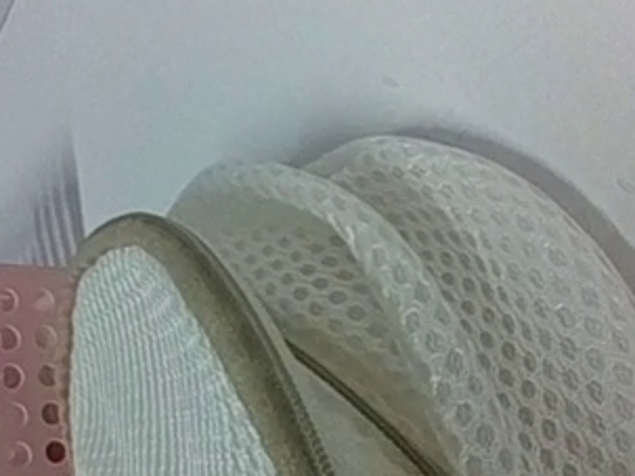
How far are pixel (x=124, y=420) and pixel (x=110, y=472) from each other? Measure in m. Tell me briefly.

Close to 0.023 metres.

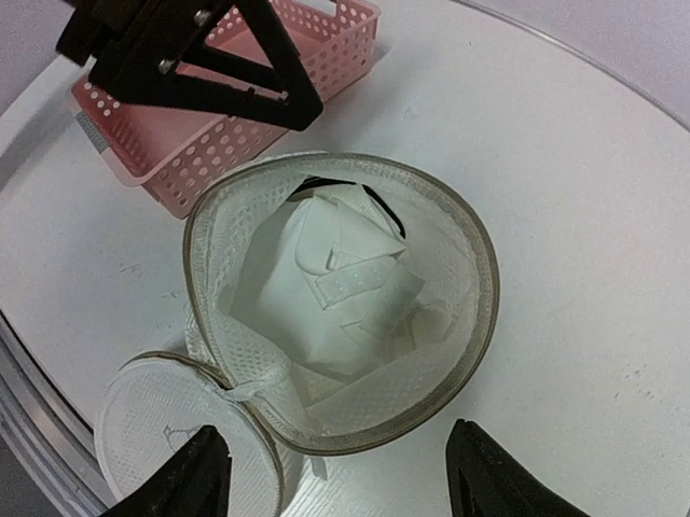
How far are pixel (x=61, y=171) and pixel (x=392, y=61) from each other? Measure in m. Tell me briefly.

Close to 0.426 metres.

